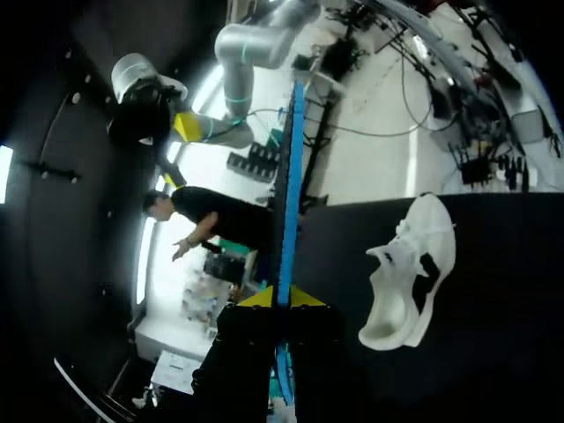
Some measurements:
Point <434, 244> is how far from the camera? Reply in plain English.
Looking through the camera, point <434, 244> is about 0.22 meters away.
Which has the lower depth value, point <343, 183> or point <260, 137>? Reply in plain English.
In the comparison between point <343, 183> and point <260, 137>, the closer to the camera is point <343, 183>.
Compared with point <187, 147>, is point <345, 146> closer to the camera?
yep
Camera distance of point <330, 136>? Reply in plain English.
From the lens, point <330, 136> is about 3.10 meters away.
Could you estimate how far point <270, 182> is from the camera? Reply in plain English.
The camera depth at point <270, 182> is 2.98 meters.
